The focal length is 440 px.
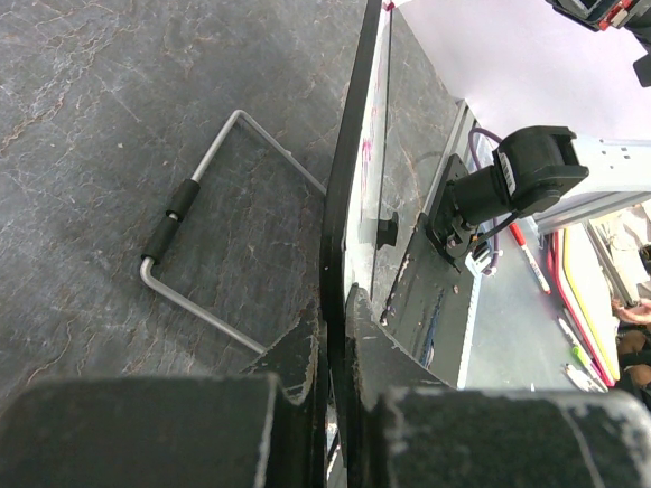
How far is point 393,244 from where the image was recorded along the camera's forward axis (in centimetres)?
39.1

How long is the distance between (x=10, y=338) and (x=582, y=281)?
0.964m

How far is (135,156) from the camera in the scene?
0.248 m

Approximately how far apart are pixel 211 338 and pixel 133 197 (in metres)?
0.087

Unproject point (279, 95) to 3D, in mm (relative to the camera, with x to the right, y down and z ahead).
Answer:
(-38, -124, 367)

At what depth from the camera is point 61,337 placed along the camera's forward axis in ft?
0.628

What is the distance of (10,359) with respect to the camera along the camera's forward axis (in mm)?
177

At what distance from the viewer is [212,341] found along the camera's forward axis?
0.243 m

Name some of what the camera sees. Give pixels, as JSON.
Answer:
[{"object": "wire stand", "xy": [180, 202]}]

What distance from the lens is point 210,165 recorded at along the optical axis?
28.5 cm

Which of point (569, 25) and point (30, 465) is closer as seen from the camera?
point (30, 465)

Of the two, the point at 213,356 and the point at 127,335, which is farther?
the point at 213,356

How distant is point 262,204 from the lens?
1.013 feet

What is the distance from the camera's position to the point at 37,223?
0.656 ft

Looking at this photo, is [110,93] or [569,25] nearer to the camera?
[110,93]

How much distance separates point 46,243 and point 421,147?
0.453 meters

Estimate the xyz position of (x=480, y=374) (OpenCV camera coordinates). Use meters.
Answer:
(0.167, 0.140, 0.465)

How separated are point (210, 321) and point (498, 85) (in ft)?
2.259
